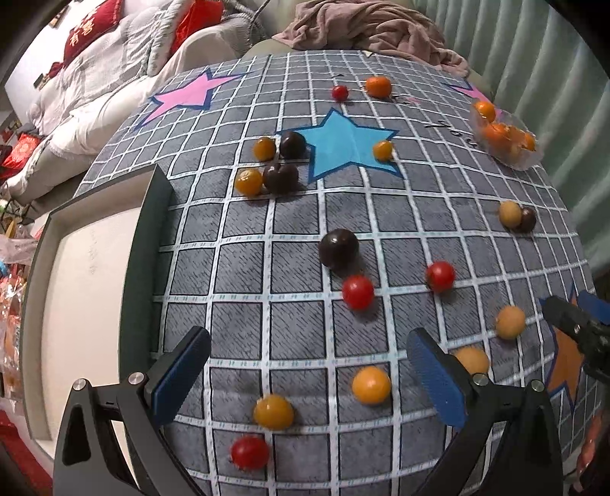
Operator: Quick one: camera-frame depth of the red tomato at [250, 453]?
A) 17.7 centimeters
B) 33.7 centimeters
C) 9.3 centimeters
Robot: C
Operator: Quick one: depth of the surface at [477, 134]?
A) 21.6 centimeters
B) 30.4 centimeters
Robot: A
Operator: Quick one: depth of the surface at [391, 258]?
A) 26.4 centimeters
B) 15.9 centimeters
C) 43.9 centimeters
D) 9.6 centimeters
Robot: B
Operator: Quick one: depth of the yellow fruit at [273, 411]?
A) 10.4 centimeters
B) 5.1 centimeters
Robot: A
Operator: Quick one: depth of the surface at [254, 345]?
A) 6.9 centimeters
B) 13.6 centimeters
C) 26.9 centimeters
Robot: B
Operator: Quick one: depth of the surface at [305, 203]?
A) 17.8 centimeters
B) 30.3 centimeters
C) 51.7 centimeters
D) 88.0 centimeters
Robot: A
